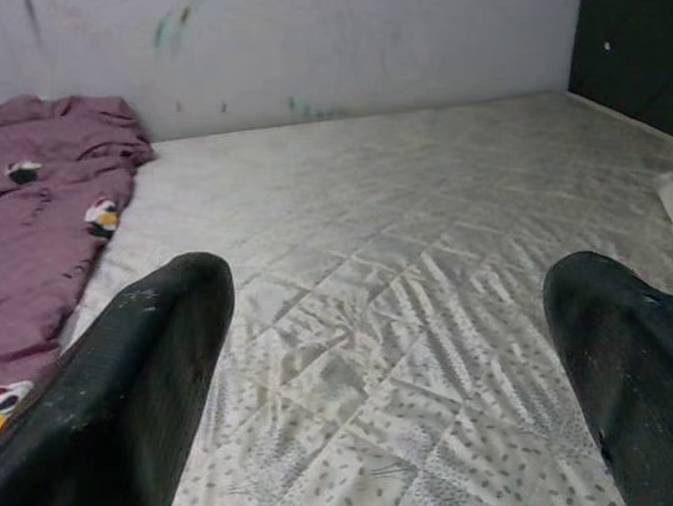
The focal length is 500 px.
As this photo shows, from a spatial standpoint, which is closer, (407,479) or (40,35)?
(407,479)

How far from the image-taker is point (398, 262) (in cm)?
77.4

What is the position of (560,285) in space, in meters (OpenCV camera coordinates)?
(0.043, 0.006, 0.093)

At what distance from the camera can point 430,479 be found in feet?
1.531

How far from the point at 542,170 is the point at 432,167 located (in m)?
0.228

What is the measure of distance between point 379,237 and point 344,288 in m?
0.147

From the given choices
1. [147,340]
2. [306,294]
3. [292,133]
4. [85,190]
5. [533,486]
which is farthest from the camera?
[292,133]

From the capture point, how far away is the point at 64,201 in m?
0.979

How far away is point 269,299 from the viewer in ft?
2.375

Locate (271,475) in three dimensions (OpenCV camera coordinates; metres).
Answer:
(-0.063, 0.218, 0.489)

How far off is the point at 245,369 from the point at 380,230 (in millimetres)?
357

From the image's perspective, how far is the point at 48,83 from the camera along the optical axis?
122.5cm

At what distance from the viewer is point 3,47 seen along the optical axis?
1172 mm

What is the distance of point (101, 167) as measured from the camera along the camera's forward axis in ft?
3.553

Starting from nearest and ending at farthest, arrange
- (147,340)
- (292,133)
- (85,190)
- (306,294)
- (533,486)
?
(147,340), (533,486), (306,294), (85,190), (292,133)

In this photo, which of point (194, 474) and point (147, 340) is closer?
point (147, 340)

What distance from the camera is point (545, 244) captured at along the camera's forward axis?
2.569ft

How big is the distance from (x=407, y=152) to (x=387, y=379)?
684 millimetres

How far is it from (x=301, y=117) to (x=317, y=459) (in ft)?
3.458

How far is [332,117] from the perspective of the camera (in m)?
1.389

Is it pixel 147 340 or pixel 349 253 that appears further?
pixel 349 253

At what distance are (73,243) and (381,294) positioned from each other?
0.535 metres

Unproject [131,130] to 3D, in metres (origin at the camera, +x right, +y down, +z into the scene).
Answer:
(-0.491, -0.294, 1.212)
